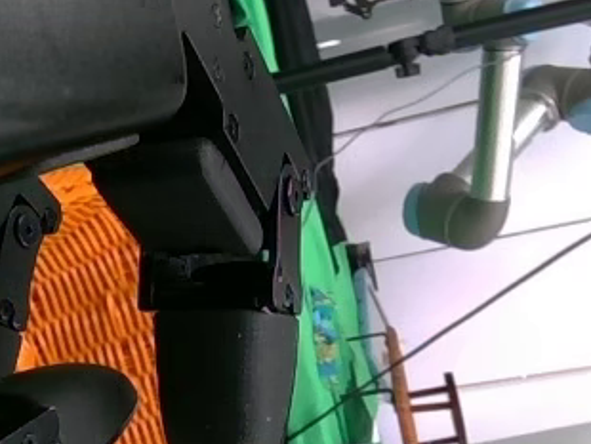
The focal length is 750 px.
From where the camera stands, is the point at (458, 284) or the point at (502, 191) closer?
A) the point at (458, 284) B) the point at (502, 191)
B) the point at (502, 191)
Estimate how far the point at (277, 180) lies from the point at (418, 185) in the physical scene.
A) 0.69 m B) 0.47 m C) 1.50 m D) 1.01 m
C) 1.50 m
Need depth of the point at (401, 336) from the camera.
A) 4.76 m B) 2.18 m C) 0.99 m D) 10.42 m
B) 2.18 m
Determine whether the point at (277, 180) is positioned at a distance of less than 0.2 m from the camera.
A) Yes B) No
A) Yes
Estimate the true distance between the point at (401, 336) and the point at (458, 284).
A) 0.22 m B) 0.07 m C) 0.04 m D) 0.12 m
A) 0.22 m
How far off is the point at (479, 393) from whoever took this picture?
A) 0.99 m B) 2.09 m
B) 2.09 m
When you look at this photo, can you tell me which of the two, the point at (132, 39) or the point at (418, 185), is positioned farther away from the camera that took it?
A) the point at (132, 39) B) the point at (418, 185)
B) the point at (418, 185)
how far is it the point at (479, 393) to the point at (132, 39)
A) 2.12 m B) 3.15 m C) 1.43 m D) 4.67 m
A) 2.12 m
